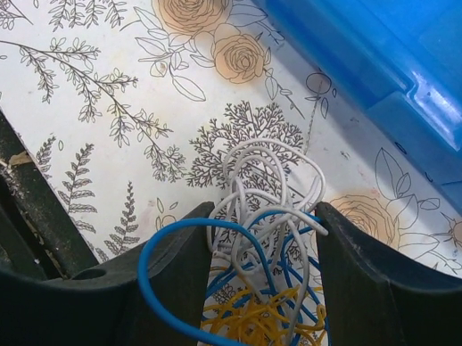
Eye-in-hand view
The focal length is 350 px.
Tell me the distance from the viewpoint to the blue tray at (434, 37).
Answer: 179 mm
left or right of the jaws: the blue tray at (434, 37)
Answer: right
